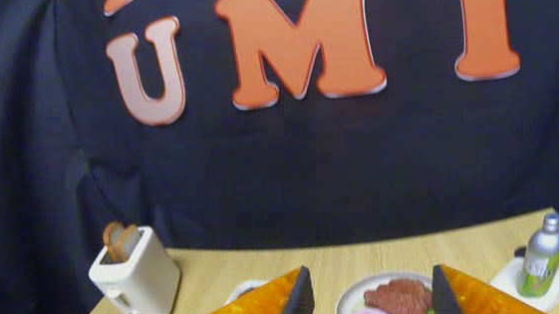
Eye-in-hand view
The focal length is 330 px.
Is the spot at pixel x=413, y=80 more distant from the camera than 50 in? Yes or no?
No

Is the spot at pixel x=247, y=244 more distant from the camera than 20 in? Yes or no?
Yes

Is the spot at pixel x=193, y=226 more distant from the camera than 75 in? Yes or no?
No

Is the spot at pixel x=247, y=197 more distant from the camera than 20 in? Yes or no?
Yes

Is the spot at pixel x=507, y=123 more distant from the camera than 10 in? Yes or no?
Yes

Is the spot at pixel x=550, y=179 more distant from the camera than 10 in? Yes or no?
Yes

